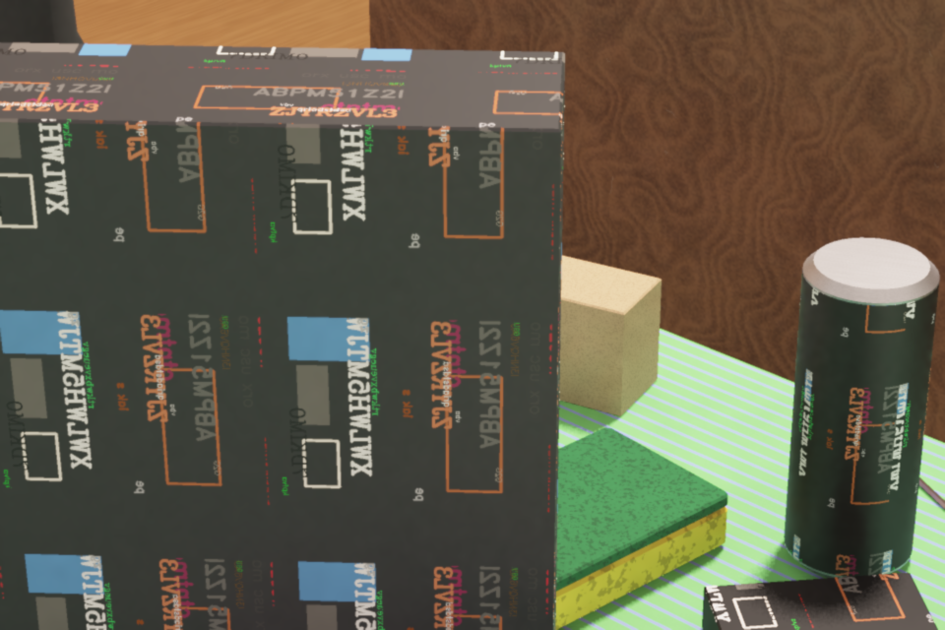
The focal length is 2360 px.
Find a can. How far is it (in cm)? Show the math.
Position in the image: (859, 407)
Edges: (843, 575), (874, 238)
Apparent span = √((874 − 843)² + (575 − 238)²) = 338 px
True span ≈ 13.8 cm
Distance = focal length × true span / apparent span = 2360 × 13.8 / 338 = 96.4 cm
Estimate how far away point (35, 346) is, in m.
0.697
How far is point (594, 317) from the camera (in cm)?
106.4
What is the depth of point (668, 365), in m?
1.124
